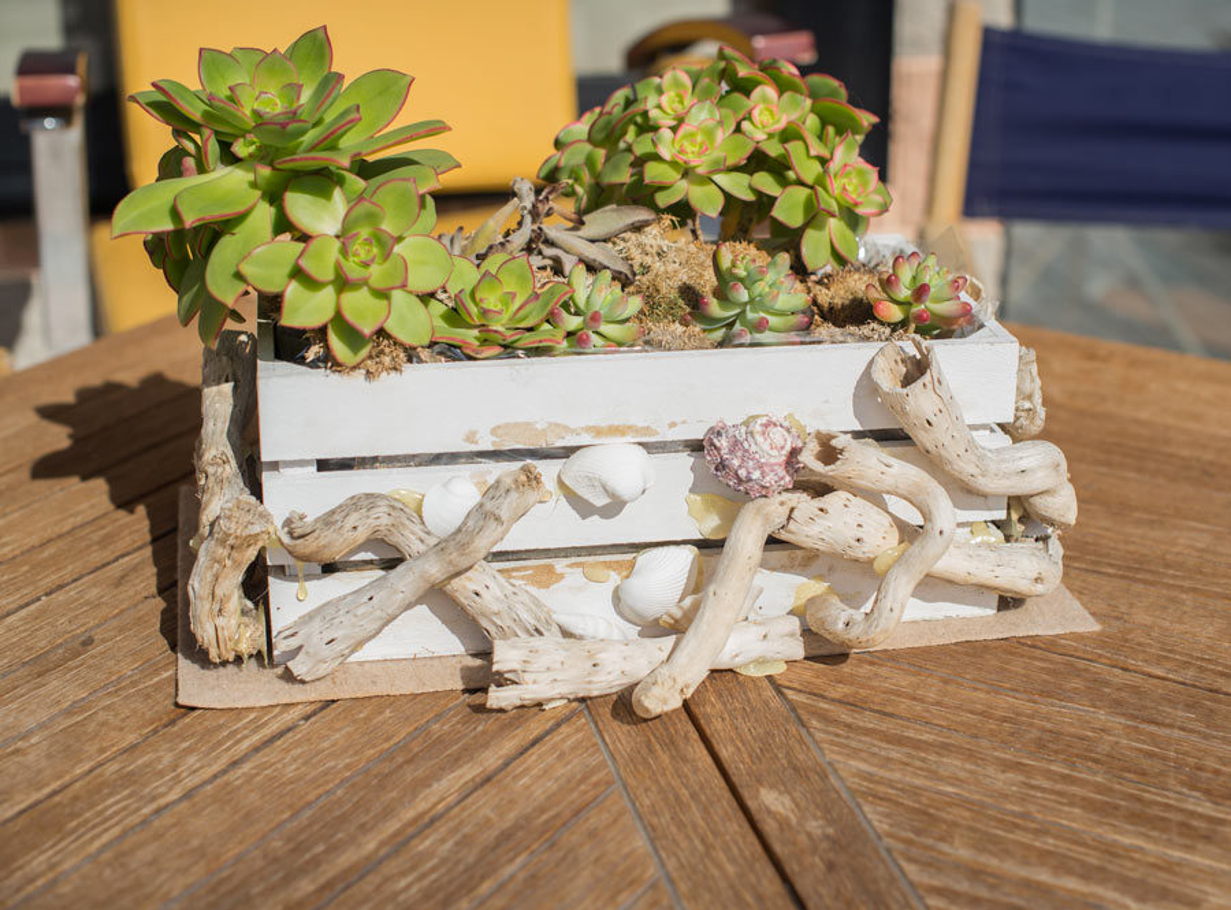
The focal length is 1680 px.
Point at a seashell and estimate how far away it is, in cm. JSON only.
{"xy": [754, 455], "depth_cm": 65.1}
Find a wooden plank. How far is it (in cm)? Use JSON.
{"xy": [602, 400], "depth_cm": 65.8}
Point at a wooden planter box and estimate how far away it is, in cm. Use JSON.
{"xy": [575, 415], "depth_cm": 65.8}
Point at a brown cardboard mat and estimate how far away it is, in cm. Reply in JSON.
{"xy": [476, 665], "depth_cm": 67.8}
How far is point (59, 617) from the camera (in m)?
0.712
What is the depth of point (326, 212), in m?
0.635
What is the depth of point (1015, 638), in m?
0.703
